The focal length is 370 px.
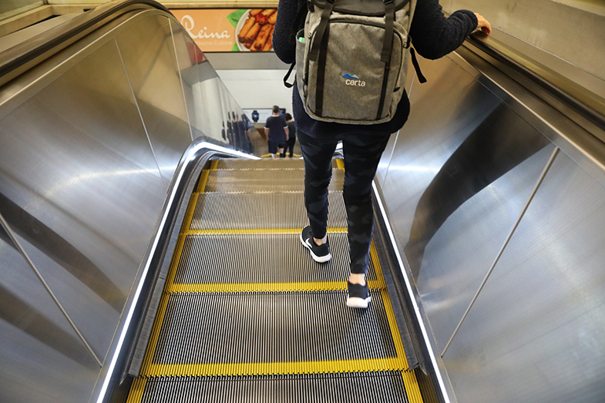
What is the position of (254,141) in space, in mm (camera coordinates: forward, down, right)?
(16109, -2585, -2054)

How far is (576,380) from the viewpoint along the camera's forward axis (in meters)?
1.03

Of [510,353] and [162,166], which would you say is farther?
[162,166]

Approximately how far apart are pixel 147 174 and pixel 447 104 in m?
1.93

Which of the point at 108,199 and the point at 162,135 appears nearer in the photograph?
the point at 108,199

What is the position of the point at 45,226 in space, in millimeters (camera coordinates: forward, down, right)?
(1403, 95, -964)

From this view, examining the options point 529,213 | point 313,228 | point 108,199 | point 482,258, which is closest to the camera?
point 529,213

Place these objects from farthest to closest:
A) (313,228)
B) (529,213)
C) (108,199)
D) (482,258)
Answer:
(313,228), (108,199), (482,258), (529,213)

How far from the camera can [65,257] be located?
1.52 m

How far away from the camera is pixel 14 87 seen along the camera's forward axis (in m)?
1.31

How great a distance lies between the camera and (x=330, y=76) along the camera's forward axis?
1.43 m

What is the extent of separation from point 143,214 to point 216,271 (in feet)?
2.05

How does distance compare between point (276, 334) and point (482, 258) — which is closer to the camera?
point (482, 258)

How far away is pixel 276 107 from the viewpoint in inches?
362

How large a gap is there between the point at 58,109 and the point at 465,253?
6.15ft

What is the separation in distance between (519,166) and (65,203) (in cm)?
178

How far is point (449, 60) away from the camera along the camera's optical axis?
2057mm

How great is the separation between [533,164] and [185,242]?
236 cm

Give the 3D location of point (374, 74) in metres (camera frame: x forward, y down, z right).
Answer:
(1.39, -0.47, 0.27)

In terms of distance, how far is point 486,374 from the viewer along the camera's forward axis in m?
1.46

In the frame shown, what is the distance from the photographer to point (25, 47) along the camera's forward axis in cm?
145

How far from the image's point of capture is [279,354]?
212 cm

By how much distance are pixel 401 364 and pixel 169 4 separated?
1156 cm
